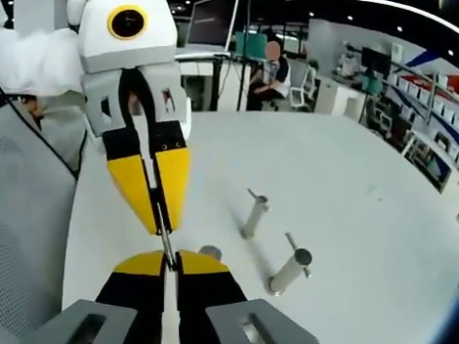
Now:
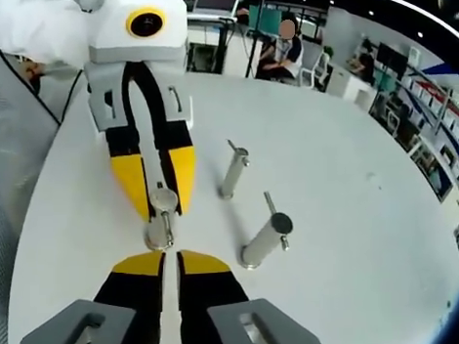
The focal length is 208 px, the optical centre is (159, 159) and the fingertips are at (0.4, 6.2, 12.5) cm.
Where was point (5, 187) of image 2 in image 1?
[25, 234]
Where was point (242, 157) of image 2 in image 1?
[263, 204]
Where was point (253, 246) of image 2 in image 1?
[278, 277]
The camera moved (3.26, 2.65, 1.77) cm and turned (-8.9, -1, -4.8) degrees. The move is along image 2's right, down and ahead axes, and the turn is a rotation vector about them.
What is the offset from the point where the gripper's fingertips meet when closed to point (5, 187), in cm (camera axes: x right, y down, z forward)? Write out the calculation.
In image 1: (25, 234)
Lens distortion: too large to triangulate
Depth by eye ≈ 19.8 cm
Right of the camera ≈ -18.6 cm
Down from the camera ≈ 3.3 cm
Offset = (right, down, depth) − fingertips = (-18.6, 3.3, 19.8) − (0.4, 6.2, 12.5) = (-19.0, -2.9, 7.3) cm
If I closed now, would that point be between the fingertips? no
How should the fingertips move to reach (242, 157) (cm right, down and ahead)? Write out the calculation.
In image 1: (263, 204)
Lens distortion: too large to triangulate
Depth by eye ≈ 18.3 cm
Right of the camera ≈ 7.7 cm
Down from the camera ≈ -0.2 cm
Offset = (right, down, depth) − fingertips = (7.7, -0.2, 18.3) − (0.4, 6.2, 12.5) = (7.3, -6.4, 5.8) cm
If I closed now, would that point be between the fingertips? no
